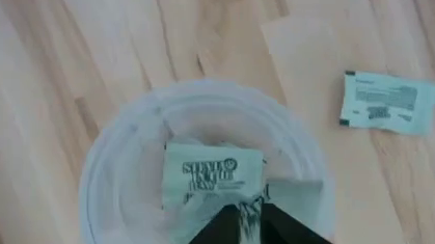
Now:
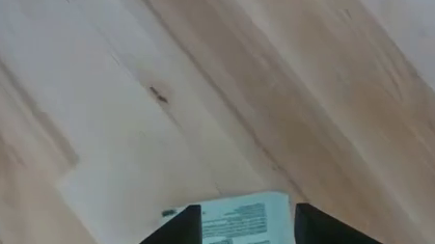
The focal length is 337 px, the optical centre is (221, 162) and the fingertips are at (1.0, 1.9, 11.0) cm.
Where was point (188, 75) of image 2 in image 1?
out of view
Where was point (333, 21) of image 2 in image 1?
out of view
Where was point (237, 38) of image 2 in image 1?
out of view
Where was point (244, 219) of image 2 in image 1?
[400, 95]
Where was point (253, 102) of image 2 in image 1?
out of view
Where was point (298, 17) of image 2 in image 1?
out of view
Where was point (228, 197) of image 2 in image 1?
[394, 77]
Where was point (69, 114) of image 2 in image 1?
out of view
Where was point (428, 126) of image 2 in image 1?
out of view
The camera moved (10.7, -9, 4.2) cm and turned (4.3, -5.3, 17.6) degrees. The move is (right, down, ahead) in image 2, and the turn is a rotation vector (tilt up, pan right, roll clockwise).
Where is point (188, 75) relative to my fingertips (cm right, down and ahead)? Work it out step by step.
Same point in image 1: out of view, so can't triangulate
Estimated depth ≈ 16.8 cm
Right of the camera = (x - centre x) * depth / focal length = (188 - 221) * 16.8 / 337 = -1.6 cm
Down from the camera = (y - centre y) * depth / focal length = (75 - 162) * 16.8 / 337 = -4.3 cm
Offset = (right, down, depth) - fingertips = (-1.6, -4.3, 16.8) - (1.0, 1.9, 11.0) = (-2.6, -6.2, 5.8) cm
Is that point where the fingertips would close? no
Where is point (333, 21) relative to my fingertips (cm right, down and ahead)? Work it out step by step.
Same point in image 1: out of view, so can't triangulate
Estimated depth ≈ 16.1 cm
Right of the camera = (x - centre x) * depth / focal length = (333 - 221) * 16.1 / 337 = 5.4 cm
Down from the camera = (y - centre y) * depth / focal length = (21 - 162) * 16.1 / 337 = -6.7 cm
Offset = (right, down, depth) - fingertips = (5.4, -6.7, 16.1) - (1.0, 1.9, 11.0) = (4.4, -8.6, 5.1) cm
Is that point where the fingertips would close? no
